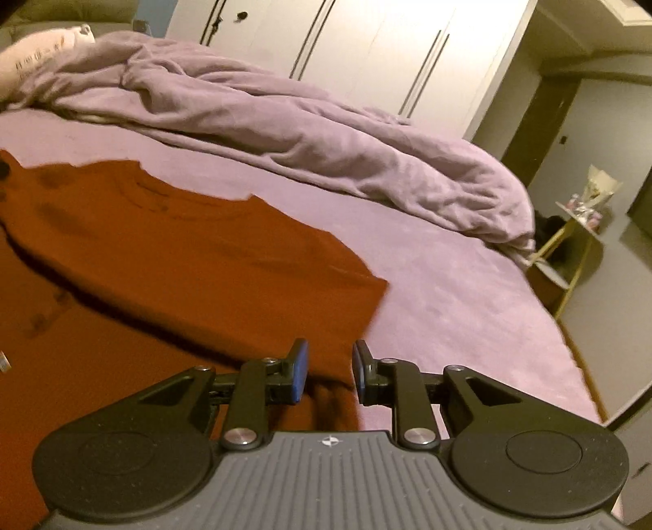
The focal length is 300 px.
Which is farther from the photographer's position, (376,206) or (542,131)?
(542,131)

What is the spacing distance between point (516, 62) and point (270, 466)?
411.8cm

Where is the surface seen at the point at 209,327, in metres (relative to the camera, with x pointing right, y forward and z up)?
(-0.081, 0.193, -0.036)

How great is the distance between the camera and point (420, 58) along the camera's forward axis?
1.564 metres

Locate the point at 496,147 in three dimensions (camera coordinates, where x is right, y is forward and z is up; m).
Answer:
(2.027, 3.058, 1.552)

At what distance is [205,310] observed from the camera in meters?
0.206

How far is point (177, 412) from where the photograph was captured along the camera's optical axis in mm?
60

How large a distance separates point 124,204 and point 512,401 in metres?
0.357

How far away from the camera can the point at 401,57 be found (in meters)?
1.588

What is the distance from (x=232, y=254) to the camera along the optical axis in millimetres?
271

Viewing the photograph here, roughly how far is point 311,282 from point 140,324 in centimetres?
15.6

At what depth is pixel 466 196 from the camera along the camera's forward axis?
1.937 feet

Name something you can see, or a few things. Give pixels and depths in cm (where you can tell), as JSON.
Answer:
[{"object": "sheet", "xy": [448, 293], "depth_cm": 36.7}, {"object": "small side table", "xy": [578, 223]}]

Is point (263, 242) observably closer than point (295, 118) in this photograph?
Yes

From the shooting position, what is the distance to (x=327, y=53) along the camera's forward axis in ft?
5.401

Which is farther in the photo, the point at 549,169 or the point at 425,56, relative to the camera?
the point at 549,169

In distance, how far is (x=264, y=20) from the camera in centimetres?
153.4

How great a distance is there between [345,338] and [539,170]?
3.070m
